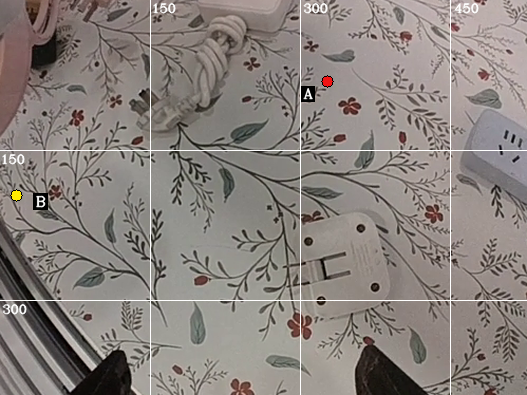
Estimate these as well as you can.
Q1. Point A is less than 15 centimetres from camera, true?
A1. no

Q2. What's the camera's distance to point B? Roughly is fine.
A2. Somewhere near 30 centimetres.

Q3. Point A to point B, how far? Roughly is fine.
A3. About 32 centimetres.

